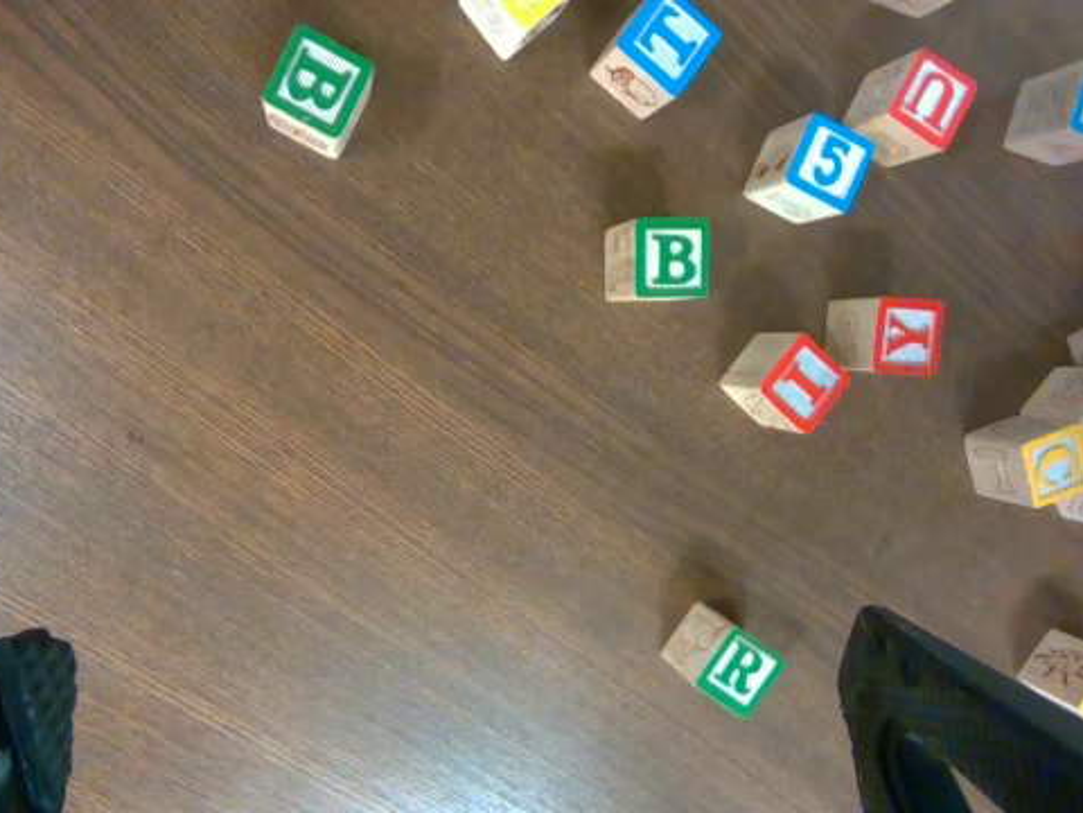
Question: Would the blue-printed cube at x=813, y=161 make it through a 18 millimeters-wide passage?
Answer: Nope.

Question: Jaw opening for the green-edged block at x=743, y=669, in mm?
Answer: 28 millimeters.

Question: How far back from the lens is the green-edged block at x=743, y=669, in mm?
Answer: 299 millimeters.

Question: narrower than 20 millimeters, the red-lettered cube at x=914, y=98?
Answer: Nope.

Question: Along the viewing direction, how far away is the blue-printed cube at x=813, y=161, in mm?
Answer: 283 millimeters.

